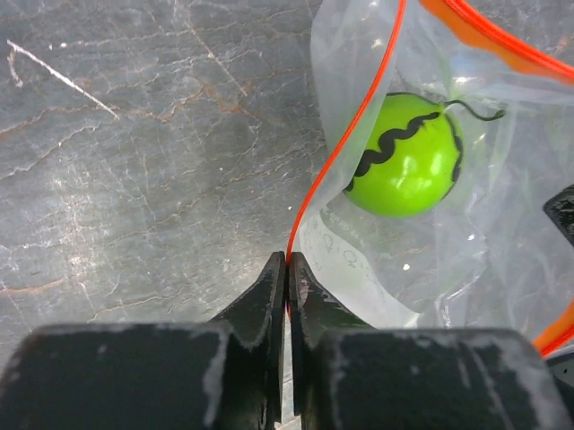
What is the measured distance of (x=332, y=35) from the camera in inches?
10.18

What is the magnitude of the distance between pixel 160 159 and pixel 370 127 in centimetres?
14.3

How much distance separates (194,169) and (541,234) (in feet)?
1.287

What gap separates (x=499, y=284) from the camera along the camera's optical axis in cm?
39.1

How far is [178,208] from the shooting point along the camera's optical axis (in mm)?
251

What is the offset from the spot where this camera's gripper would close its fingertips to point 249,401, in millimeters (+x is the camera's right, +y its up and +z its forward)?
(-4, -9, -98)

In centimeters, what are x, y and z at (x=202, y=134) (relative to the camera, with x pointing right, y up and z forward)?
(-6.4, 5.7, 24.9)

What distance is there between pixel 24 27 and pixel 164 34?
0.255 ft

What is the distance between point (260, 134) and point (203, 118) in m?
0.043

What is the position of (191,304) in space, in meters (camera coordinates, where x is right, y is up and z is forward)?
(-0.077, -0.068, 0.266)

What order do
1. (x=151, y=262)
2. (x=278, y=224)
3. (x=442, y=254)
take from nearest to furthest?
(x=151, y=262) → (x=278, y=224) → (x=442, y=254)

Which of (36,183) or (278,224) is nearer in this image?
(36,183)

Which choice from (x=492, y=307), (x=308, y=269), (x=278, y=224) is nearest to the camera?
(x=308, y=269)

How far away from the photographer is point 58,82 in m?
0.213

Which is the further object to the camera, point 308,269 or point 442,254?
point 442,254

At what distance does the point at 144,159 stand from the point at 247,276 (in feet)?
0.379

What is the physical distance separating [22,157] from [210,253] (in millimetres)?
133

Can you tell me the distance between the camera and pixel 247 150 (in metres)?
0.263

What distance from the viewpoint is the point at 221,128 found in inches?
9.97

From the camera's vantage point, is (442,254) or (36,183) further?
(442,254)

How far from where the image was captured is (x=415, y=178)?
194 mm

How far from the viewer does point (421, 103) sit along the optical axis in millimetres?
204

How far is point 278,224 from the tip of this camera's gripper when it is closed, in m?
0.133

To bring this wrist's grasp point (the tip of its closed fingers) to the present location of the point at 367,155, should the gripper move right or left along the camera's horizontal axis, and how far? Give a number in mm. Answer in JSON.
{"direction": "right", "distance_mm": 45}

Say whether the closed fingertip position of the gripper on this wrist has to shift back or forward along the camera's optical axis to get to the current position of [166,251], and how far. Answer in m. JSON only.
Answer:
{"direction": "forward", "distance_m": 0.104}

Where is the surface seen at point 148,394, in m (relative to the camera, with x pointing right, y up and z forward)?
(-0.013, -0.016, 0.031)

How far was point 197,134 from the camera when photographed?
0.814 feet
